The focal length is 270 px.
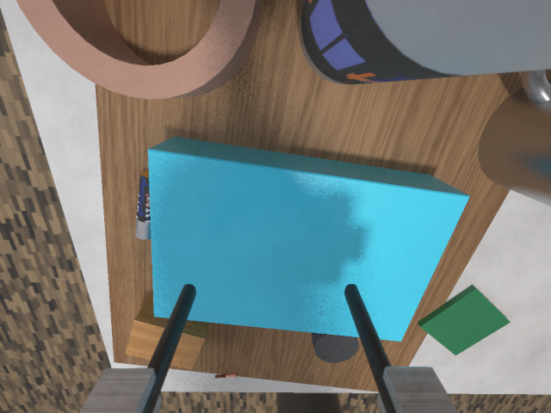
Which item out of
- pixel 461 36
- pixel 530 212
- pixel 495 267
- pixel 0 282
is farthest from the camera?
pixel 0 282

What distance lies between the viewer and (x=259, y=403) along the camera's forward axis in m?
1.559

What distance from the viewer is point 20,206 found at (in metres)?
1.042

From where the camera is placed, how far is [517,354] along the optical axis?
0.276 meters

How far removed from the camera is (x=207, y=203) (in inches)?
6.09

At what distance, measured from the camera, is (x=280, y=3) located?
0.503 ft

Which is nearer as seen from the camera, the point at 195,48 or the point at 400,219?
the point at 195,48

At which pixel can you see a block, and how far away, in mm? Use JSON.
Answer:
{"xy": [152, 331], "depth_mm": 210}

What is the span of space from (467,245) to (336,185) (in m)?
0.149

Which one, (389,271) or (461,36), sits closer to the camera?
(461,36)

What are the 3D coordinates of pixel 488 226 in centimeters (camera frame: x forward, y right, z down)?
(21.4, 17.1, 1.6)

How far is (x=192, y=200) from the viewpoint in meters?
0.154

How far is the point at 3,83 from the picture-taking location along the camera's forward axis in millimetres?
869

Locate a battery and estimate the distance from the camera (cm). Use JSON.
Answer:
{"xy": [143, 208], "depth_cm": 18.8}

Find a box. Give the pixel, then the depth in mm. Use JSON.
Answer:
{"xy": [293, 237], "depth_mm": 164}

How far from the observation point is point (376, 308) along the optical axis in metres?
0.189

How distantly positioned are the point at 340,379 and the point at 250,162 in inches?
10.39

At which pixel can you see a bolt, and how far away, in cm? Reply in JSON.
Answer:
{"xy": [226, 375], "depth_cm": 27.5}

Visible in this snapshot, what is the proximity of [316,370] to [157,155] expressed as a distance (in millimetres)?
264

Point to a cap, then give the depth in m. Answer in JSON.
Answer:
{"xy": [334, 347], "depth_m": 0.222}

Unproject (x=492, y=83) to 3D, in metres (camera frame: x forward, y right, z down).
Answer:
(0.172, 0.140, -0.079)

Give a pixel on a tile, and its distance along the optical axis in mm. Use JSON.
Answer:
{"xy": [463, 321], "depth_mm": 247}

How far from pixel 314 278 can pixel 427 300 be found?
0.449 ft
